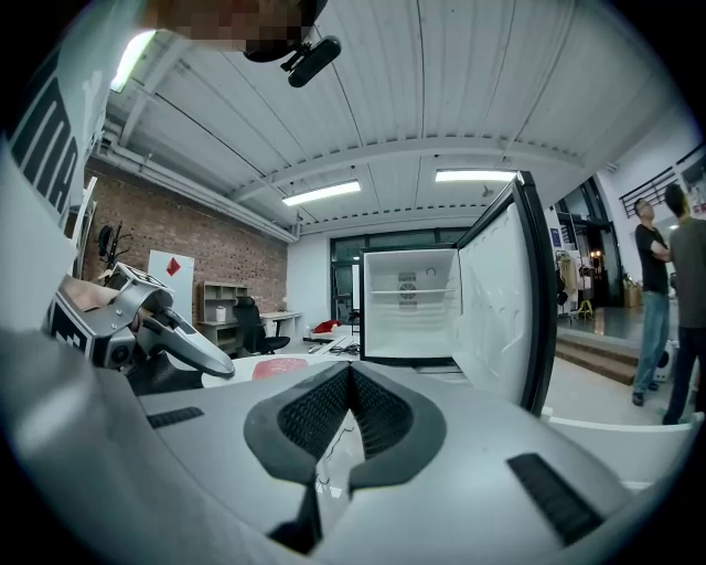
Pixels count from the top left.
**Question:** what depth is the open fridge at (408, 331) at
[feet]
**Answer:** About 2.7 feet

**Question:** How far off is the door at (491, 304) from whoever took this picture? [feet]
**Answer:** About 1.1 feet

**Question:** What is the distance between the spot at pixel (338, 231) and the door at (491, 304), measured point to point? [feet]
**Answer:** About 12.9 feet

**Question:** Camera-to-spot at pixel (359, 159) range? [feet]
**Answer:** About 5.9 feet

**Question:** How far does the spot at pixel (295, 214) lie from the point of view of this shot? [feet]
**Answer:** About 11.3 feet

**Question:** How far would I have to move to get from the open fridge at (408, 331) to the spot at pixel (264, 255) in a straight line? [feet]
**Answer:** About 11.8 feet

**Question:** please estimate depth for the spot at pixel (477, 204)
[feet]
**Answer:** About 9.4 feet

